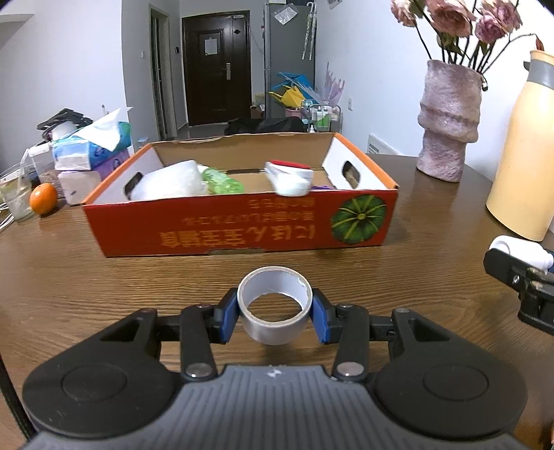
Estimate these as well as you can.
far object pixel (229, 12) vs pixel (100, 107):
pixel (229, 12)
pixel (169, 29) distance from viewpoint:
2.79 metres
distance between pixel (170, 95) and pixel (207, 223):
3.94 metres
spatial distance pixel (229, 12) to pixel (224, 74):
1.18 metres
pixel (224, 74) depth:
3.78 metres
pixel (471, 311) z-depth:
0.18 metres
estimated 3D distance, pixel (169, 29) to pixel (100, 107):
1.97 metres
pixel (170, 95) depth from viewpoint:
3.26 metres
